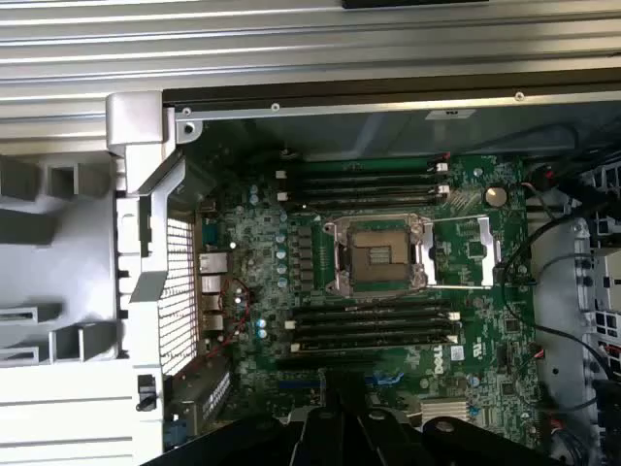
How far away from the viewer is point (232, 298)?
35.3cm

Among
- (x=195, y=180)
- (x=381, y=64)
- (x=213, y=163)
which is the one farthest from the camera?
(x=381, y=64)

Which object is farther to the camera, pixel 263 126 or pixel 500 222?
pixel 500 222

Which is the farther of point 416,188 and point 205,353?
point 416,188

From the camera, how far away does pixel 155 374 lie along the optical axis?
0.207m

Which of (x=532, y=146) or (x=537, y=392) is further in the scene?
(x=537, y=392)

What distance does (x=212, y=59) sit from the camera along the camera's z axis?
0.388 m

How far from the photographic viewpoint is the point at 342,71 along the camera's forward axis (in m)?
0.388

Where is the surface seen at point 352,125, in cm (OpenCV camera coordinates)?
(2.8, -7.3, 25.1)

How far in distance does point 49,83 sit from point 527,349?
1.780 ft

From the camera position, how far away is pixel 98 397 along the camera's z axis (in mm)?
370

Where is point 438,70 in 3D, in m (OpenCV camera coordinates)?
(0.131, -0.171, 0.388)

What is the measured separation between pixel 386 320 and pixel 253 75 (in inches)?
10.89

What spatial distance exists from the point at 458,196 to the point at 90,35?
1.332 feet

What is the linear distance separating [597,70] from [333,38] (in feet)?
0.814

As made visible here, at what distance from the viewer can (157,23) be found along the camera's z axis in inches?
15.35

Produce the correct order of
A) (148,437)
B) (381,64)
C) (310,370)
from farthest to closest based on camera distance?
(381,64) > (310,370) > (148,437)

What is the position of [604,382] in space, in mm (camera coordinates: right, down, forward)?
(274, 135, 351)

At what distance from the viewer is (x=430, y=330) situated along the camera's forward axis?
349 mm

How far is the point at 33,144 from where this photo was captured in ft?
1.257

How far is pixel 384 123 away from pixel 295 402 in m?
0.257

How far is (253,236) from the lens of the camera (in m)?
0.362

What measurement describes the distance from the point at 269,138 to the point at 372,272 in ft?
0.528
